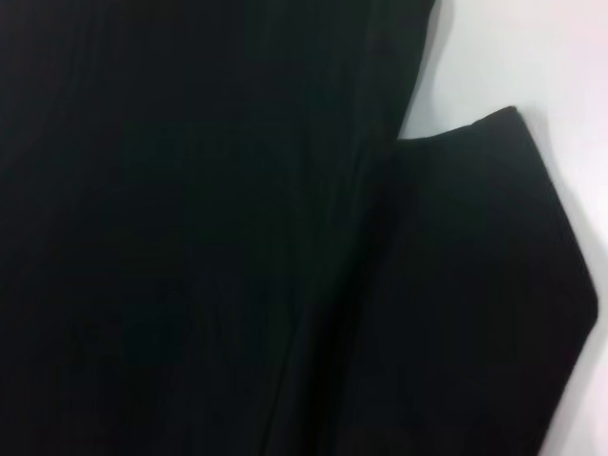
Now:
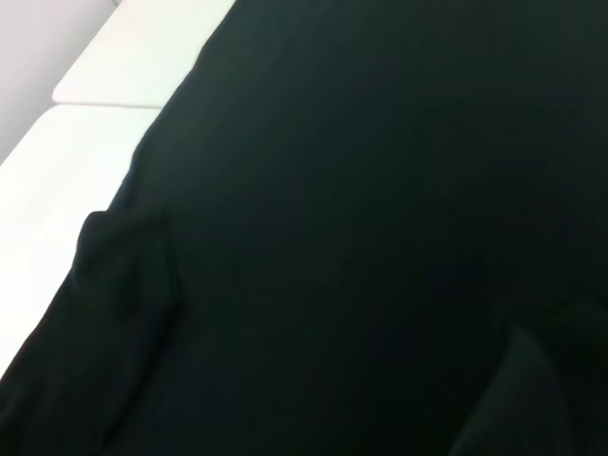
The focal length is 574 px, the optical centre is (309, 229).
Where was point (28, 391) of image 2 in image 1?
out of view
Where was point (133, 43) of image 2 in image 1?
out of view
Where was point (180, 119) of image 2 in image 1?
out of view
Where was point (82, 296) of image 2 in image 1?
out of view
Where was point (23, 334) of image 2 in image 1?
out of view
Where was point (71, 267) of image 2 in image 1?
out of view
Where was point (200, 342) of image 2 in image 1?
out of view
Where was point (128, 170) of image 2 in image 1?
out of view
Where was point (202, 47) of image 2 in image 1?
out of view
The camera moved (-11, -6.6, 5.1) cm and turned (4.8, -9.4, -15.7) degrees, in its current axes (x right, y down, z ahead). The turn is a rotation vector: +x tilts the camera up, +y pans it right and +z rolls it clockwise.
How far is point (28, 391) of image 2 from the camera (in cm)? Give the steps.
In image 1: out of view, so can't triangulate
Estimated depth ≈ 40.7 cm
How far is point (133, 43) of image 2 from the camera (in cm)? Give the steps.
In image 1: out of view, so can't triangulate
Estimated depth ≈ 67.7 cm
